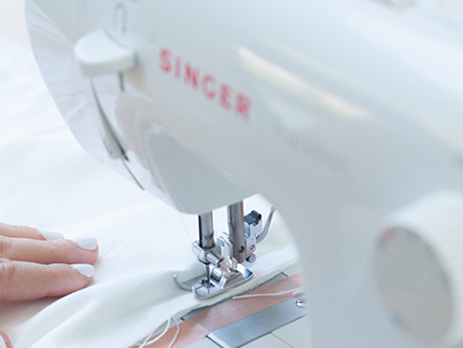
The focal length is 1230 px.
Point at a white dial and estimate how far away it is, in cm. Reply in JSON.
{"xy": [442, 269], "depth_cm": 27.2}
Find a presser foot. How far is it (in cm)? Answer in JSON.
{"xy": [216, 280], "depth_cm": 44.3}
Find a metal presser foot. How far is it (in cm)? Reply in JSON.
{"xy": [226, 252], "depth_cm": 44.3}
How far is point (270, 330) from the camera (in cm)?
43.1
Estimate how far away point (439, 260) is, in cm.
27.1
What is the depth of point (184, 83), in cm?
33.4
